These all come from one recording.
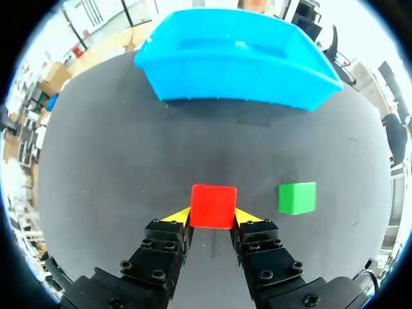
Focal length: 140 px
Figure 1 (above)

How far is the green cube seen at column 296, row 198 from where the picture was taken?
The green cube seen at column 296, row 198 lies at roughly 0.103 m from the camera.

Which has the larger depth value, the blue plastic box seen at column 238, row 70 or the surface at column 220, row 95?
Comparing the blue plastic box seen at column 238, row 70 with the surface at column 220, row 95, the object at greater depth is the surface at column 220, row 95.

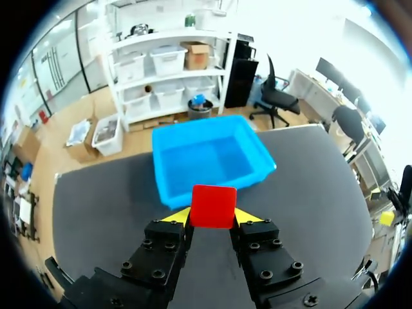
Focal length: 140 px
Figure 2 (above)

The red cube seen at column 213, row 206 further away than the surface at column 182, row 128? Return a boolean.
false

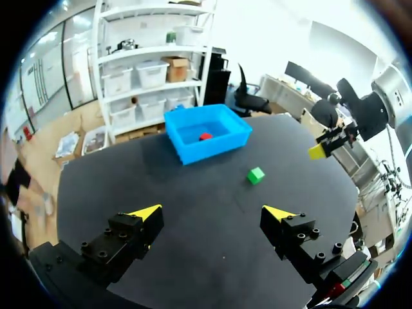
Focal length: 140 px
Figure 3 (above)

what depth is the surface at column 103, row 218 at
From the lens, the surface at column 103, row 218 is about 0.209 m away.

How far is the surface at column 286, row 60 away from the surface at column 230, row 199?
The surface at column 230, row 199 lies at a distance from the surface at column 286, row 60 of about 3.209 m.

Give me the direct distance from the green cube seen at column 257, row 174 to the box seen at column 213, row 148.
A string stretched from the green cube seen at column 257, row 174 to the box seen at column 213, row 148 would measure 0.137 m.

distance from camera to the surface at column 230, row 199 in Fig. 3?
The range from the camera to the surface at column 230, row 199 in Fig. 3 is 0.309 m.

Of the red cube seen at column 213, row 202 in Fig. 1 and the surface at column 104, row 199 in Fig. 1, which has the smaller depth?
In the comparison between the red cube seen at column 213, row 202 in Fig. 1 and the surface at column 104, row 199 in Fig. 1, the closer to the camera is the red cube seen at column 213, row 202 in Fig. 1.

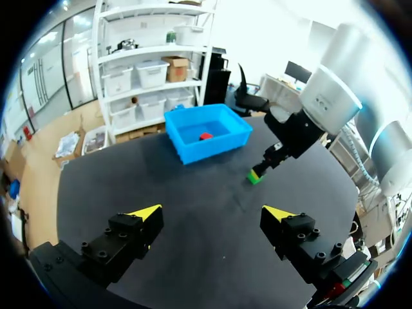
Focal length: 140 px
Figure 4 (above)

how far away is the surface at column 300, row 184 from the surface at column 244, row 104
Between the surface at column 244, row 104 and the surface at column 300, row 184, the distance is 1.275 m.

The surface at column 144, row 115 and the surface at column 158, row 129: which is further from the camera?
Of the surface at column 144, row 115 and the surface at column 158, row 129, the one with the larger depth is the surface at column 158, row 129.

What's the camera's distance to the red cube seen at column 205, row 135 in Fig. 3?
The distance between the camera and the red cube seen at column 205, row 135 in Fig. 3 comes out to 0.401 m.

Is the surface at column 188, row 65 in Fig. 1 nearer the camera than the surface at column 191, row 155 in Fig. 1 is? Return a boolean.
true

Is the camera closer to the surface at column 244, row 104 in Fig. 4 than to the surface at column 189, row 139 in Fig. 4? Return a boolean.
false

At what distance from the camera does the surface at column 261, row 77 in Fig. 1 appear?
The estimated depth of the surface at column 261, row 77 in Fig. 1 from the camera is 0.111 m.

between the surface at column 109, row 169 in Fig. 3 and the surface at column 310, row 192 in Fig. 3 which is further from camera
Comparing the surface at column 109, row 169 in Fig. 3 with the surface at column 310, row 192 in Fig. 3, the object at greater depth is the surface at column 310, row 192 in Fig. 3.

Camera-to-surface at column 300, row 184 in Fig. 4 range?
The distance between the lens and the surface at column 300, row 184 in Fig. 4 is 0.371 m.

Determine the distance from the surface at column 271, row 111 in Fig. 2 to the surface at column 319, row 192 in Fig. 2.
Measured in 3D, the distance from the surface at column 271, row 111 in Fig. 2 to the surface at column 319, row 192 in Fig. 2 is 1.433 m.

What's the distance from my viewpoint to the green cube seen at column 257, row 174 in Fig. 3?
From the lens, the green cube seen at column 257, row 174 in Fig. 3 is about 0.336 m away.

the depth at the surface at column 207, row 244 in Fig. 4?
The surface at column 207, row 244 in Fig. 4 sits 0.228 m from the camera.

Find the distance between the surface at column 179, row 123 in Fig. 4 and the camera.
The z-distance from the camera to the surface at column 179, row 123 in Fig. 4 is 0.432 m.

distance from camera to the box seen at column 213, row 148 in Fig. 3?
The box seen at column 213, row 148 in Fig. 3 appears at a camera distance of 0.366 m.

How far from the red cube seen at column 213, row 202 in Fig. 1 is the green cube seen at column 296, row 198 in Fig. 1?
The 3D distance between the green cube seen at column 296, row 198 in Fig. 1 and the red cube seen at column 213, row 202 in Fig. 1 comes to 0.078 m.

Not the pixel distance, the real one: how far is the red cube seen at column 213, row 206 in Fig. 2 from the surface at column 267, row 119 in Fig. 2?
The distance of the red cube seen at column 213, row 206 in Fig. 2 from the surface at column 267, row 119 in Fig. 2 is about 1.808 m.

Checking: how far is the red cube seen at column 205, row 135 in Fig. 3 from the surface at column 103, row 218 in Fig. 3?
The red cube seen at column 205, row 135 in Fig. 3 and the surface at column 103, row 218 in Fig. 3 sit about 0.356 m from each other.

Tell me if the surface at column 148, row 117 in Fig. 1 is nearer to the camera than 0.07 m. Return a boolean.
false

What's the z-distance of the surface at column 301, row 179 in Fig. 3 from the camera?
From where the picture was taken, the surface at column 301, row 179 in Fig. 3 is about 0.391 m away.

